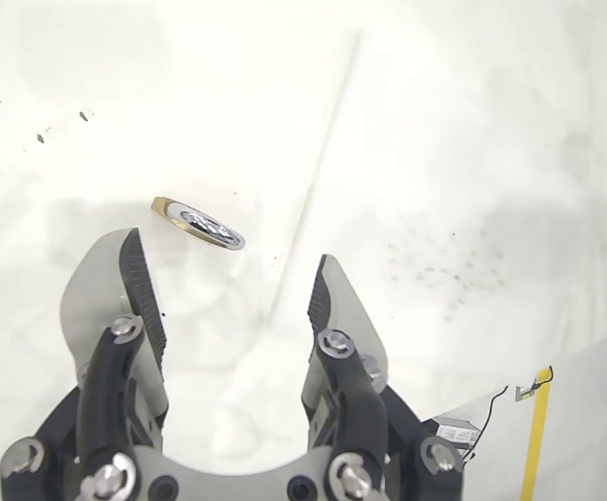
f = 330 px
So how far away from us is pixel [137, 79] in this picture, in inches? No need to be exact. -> 6 in
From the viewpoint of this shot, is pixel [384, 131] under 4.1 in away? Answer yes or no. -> no
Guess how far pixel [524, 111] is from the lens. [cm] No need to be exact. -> 30 cm
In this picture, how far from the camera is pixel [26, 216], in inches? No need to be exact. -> 6 in
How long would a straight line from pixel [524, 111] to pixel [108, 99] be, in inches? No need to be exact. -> 12 in
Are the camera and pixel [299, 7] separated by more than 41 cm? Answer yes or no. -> no
